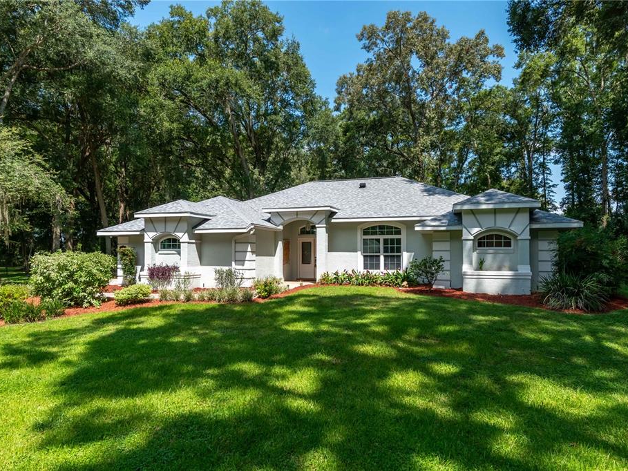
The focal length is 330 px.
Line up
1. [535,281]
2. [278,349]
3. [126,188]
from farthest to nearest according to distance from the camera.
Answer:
[126,188] > [535,281] > [278,349]

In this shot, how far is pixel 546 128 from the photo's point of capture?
24075mm

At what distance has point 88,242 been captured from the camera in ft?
94.1

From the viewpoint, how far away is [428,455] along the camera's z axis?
302cm

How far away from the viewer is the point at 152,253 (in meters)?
15.1

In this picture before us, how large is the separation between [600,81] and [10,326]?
31.2 m

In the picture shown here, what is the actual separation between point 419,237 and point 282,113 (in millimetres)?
16093

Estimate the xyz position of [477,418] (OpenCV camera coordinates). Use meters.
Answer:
(1.80, 2.03, 3.61)

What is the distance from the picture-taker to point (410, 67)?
24.1 meters

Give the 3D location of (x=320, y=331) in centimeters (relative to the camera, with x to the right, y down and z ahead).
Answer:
(14, 208, 715)

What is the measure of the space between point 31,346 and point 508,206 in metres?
13.4

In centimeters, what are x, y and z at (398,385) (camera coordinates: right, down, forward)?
(116, 204, 450)

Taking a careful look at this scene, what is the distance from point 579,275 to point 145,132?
24.4 m

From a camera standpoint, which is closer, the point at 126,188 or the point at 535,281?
the point at 535,281

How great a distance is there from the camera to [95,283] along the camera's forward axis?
10.9 metres

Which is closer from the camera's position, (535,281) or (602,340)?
(602,340)

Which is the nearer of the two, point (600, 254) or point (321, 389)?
point (321, 389)

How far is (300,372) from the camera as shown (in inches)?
196

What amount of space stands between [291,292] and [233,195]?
19.0 meters

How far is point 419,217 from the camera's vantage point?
45.1 ft

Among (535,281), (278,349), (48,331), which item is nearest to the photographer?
(278,349)

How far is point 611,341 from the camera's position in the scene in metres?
6.25

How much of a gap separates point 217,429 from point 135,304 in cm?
906
